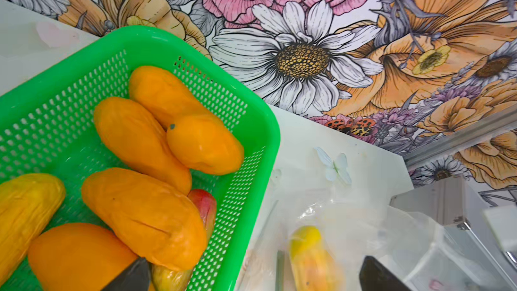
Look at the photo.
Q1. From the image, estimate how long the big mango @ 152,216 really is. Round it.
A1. 14 cm.

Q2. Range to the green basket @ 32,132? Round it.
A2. 21 cm.

